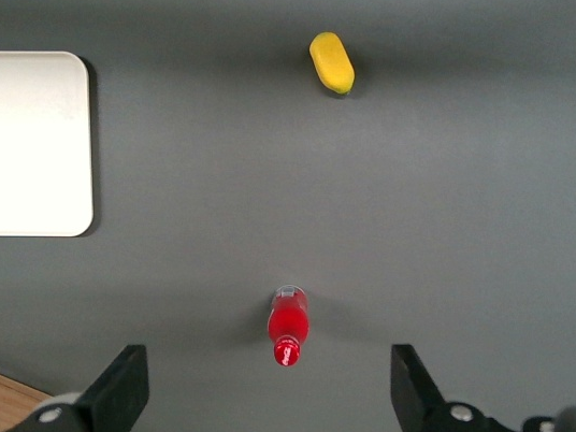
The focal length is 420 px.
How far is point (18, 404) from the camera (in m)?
0.616
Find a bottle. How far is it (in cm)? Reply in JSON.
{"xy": [289, 322], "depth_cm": 49.4}
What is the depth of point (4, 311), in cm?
62.9
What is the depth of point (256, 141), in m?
0.606
